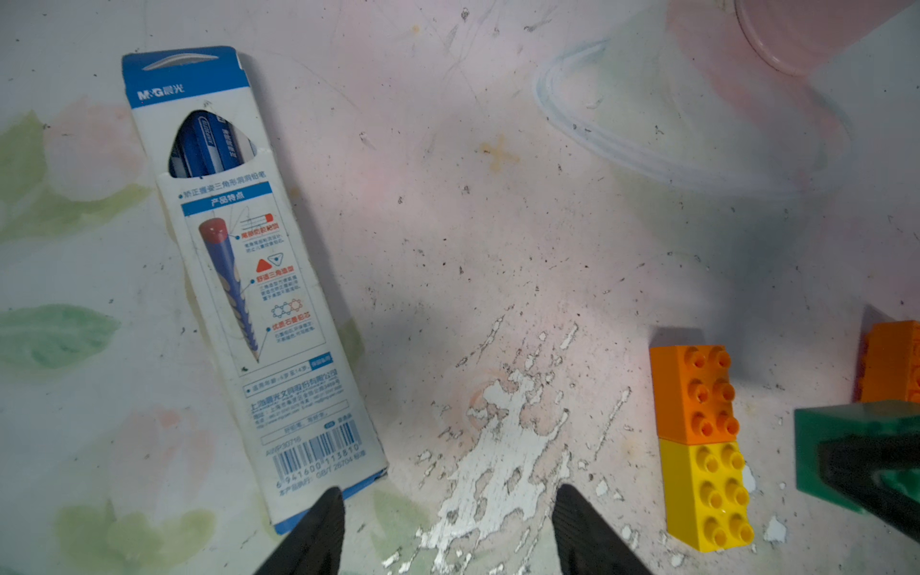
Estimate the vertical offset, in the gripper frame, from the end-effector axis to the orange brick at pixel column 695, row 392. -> down 24 mm
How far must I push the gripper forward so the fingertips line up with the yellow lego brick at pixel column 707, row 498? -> about 41 mm
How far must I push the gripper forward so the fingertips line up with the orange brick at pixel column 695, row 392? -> about 67 mm
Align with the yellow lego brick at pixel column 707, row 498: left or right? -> right
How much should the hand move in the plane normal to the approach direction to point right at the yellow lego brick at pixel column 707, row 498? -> right 129 mm, down 64 mm
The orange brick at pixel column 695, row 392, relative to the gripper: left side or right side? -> right
